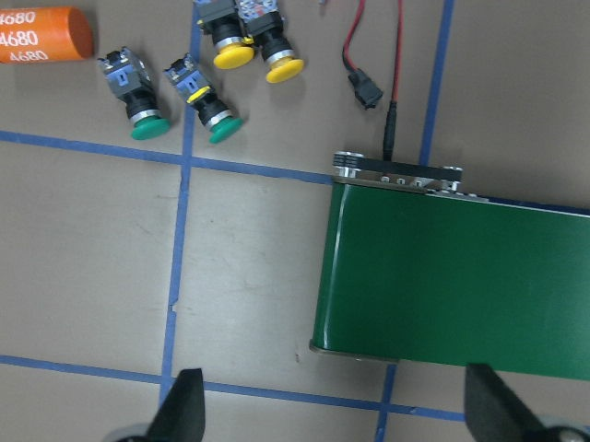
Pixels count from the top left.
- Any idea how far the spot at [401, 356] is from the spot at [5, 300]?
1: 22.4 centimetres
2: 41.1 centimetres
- 2: 41.1 centimetres
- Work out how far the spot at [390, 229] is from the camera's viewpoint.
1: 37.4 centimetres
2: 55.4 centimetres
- 1: 37.4 centimetres
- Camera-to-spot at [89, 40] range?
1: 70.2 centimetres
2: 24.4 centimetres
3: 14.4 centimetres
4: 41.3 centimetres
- 4: 41.3 centimetres
